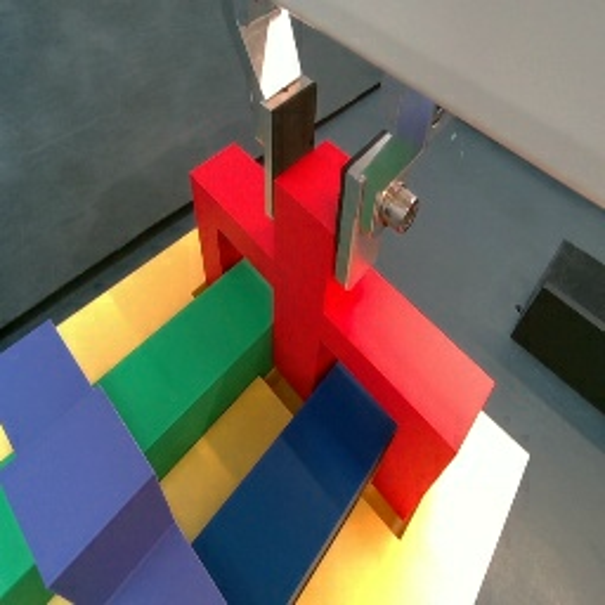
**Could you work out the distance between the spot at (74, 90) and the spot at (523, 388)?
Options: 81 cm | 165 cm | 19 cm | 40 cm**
40 cm

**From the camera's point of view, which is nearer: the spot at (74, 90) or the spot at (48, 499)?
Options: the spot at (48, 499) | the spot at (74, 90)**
the spot at (48, 499)

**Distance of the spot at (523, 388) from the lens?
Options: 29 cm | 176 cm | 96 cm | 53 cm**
29 cm

